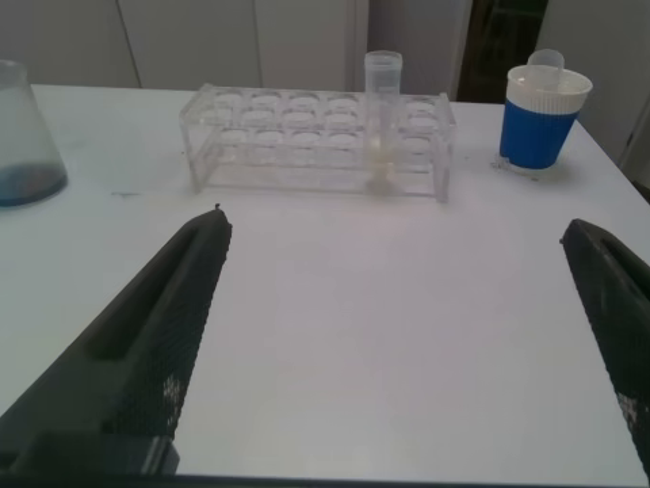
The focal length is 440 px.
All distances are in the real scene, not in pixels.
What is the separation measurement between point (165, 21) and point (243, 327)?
1.315 metres

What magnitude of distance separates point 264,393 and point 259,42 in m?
1.282

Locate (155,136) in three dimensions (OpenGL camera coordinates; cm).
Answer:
(-19.3, 12.3, -52.1)

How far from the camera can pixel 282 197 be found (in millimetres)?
415

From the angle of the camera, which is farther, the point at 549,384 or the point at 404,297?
the point at 404,297

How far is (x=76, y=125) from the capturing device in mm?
546

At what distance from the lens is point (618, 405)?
24.3cm

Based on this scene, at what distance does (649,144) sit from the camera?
1525 millimetres

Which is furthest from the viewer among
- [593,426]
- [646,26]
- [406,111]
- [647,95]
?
[647,95]

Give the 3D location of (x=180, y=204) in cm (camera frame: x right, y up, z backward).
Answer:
(-13.0, 3.6, -41.3)

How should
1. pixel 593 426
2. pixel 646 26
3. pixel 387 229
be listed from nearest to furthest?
pixel 593 426 → pixel 387 229 → pixel 646 26

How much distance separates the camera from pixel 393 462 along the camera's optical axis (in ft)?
0.740

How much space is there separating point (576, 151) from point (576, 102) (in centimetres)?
11.1

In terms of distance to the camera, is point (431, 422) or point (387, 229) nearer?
point (431, 422)

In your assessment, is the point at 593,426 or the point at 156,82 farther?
the point at 156,82

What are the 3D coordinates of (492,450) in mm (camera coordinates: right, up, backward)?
(90, -111, -228)

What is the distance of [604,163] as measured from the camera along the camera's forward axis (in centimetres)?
45.9

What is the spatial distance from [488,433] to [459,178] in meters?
0.271

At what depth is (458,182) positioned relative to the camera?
434 mm

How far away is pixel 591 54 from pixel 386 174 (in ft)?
4.520

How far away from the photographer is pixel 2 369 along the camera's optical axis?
0.918ft

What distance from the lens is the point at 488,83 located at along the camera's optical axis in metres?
2.587

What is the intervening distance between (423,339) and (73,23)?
145.3 centimetres
